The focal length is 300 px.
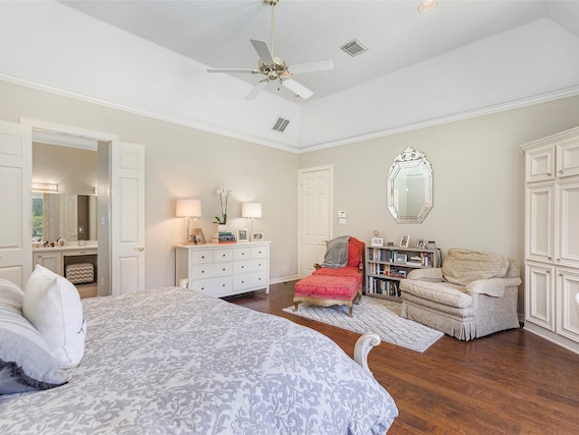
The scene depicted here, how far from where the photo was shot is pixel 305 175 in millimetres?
6318

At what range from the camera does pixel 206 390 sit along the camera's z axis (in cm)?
103

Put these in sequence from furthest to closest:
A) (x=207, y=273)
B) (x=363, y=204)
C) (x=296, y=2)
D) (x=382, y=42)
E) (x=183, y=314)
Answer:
1. (x=363, y=204)
2. (x=207, y=273)
3. (x=382, y=42)
4. (x=296, y=2)
5. (x=183, y=314)

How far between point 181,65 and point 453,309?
15.3ft

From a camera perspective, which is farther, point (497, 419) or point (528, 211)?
point (528, 211)

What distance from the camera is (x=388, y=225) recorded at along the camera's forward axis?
16.4 feet

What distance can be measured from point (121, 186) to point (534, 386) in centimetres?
472

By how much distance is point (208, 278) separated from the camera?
14.7 ft

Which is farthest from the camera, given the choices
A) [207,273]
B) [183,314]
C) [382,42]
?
[207,273]

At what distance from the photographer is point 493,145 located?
3880mm

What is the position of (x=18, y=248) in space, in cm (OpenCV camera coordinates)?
(-284, 32, 324)

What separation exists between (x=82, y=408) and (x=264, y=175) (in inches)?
199

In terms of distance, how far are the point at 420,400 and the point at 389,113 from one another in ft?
13.6

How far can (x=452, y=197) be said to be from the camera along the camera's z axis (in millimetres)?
4256

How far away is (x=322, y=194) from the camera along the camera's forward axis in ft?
19.7

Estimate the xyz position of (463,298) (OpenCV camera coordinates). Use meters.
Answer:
(1.85, 0.86, 3.06)

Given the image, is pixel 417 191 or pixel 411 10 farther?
pixel 417 191

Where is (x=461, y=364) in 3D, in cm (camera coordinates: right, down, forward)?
(154, 131, 258)

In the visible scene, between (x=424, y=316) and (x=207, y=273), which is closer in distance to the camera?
(x=424, y=316)

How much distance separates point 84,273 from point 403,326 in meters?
5.63

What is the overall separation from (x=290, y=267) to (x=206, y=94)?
142 inches

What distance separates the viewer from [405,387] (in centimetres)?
224

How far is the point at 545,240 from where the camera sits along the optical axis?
309cm
